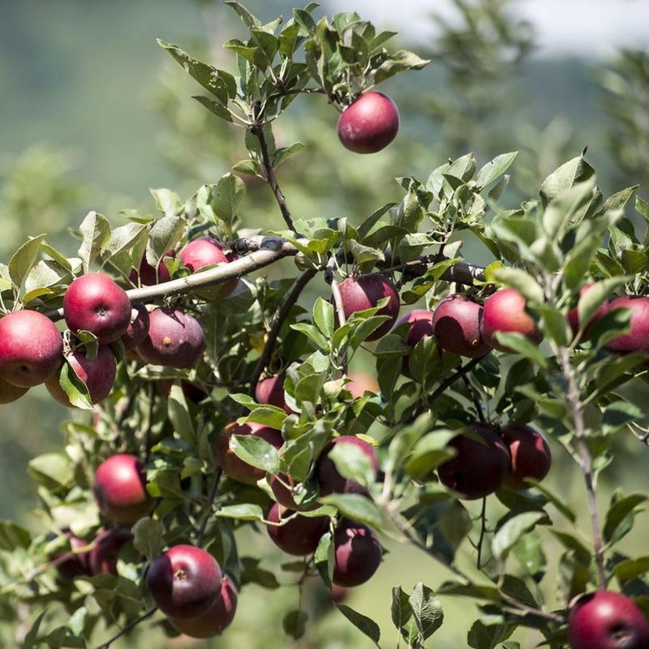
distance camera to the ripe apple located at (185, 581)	1.3 m
